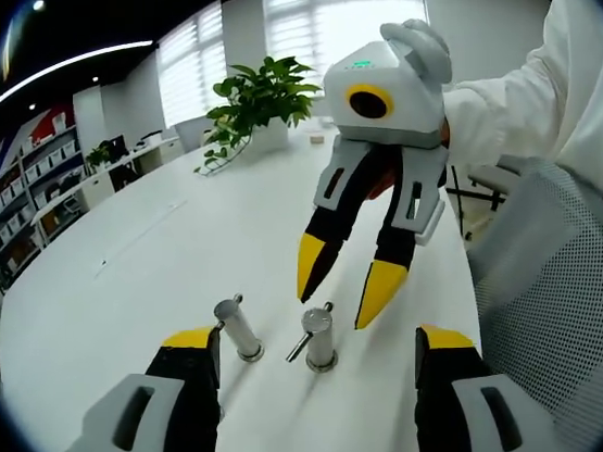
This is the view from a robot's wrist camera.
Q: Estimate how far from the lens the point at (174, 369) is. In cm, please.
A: Roughly 6.3 centimeters.
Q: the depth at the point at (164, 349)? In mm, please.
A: Roughly 74 millimeters.
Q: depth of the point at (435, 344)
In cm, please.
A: Roughly 7.8 centimeters.
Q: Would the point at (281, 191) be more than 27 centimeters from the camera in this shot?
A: Yes.
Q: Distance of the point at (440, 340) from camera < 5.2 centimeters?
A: No.
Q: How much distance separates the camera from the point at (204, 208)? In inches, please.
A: Roughly 18.3 inches.
